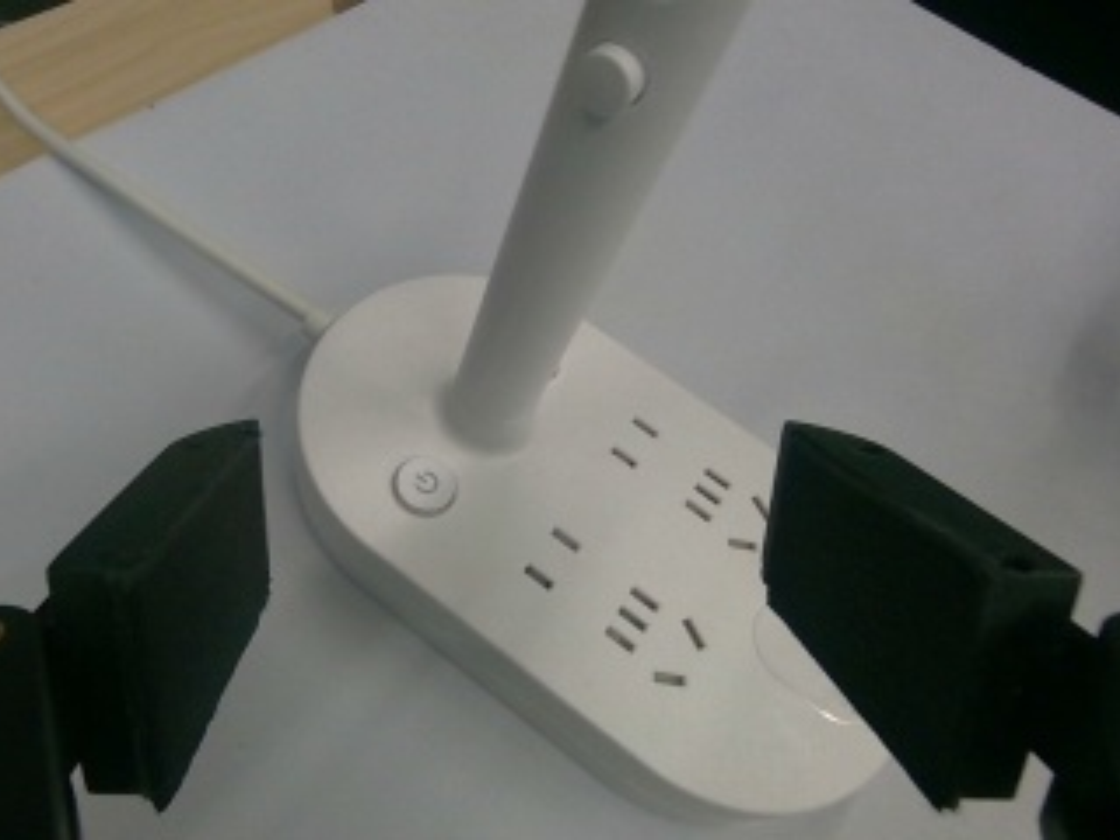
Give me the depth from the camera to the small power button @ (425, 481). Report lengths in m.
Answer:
0.19
